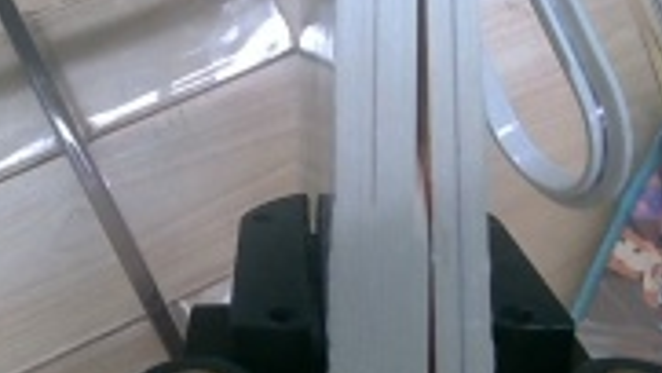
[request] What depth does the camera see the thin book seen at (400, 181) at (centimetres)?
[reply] From where the picture was taken, the thin book seen at (400, 181) is about 7.8 cm away.
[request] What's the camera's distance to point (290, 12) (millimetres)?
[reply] The distance from the camera to point (290, 12) is 261 mm.
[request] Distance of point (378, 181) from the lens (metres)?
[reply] Measured from the camera, point (378, 181) is 0.078 m away.
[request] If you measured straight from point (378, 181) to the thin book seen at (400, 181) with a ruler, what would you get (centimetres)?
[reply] A string stretched from point (378, 181) to the thin book seen at (400, 181) would measure 0.2 cm.
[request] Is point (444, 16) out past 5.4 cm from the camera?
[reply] yes
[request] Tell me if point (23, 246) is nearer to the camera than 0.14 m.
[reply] no
